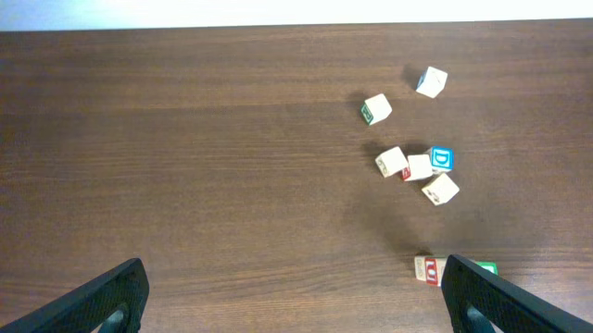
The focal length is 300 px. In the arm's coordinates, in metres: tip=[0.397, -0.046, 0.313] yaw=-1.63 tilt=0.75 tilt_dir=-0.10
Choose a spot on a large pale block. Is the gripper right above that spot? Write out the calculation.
Large pale block: at (433, 79)
Where the gripper would land: (286, 262)
Gap right in the image ≈ 0.218 m
Gap up in the image ≈ 0.266 m
Image right, in the arm's axes = (cos(yaw), sin(yaw)) = (cos(-1.63), sin(-1.63)) = (-0.059, -0.998)
Image up, in the arm's axes = (-sin(yaw), cos(yaw)) = (0.998, -0.059)
Move = gap right × image right + gap up × image up = 0.218 × (-0.059, -0.998) + 0.266 × (0.998, -0.059) = (0.253, -0.233) m
Target = tip + move = (0.397, -0.046) + (0.253, -0.233) = (0.650, -0.279) m
Length of the move = √(0.253² + (-0.233)²) = 0.344 m
Lined up (within 0.02 m)? 0.344 ≥ 0.02, so no
